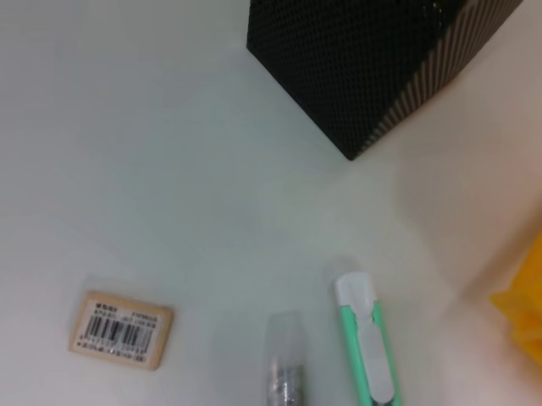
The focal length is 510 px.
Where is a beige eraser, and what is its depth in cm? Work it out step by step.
Location: (119, 330)
Opposite edges: (77, 319), (166, 341)
Size in pixels = sqrt((166 - 77)**2 + (341 - 319)**2) = 92 px
Actual size ~ 3.3 cm
Depth = focal length * actual size / size in pixels = 510 * 3.3 / 92 = 18.3 cm
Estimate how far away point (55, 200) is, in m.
0.204
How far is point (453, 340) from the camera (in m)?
0.206
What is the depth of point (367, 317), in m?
0.196
